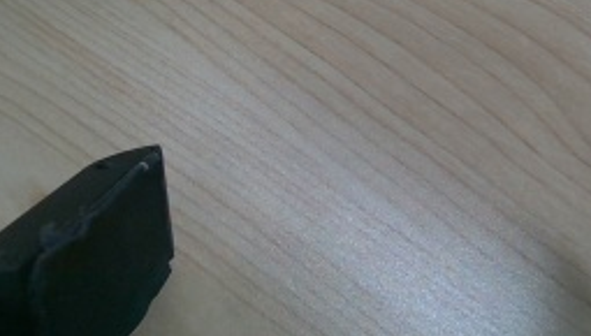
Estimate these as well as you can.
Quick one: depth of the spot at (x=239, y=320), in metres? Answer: Maybe 0.111 m.
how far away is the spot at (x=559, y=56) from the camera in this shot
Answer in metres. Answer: Its depth is about 0.135 m.
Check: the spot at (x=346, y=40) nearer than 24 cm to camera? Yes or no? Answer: yes
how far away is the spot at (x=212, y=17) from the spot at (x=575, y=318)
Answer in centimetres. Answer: About 12.5 cm.
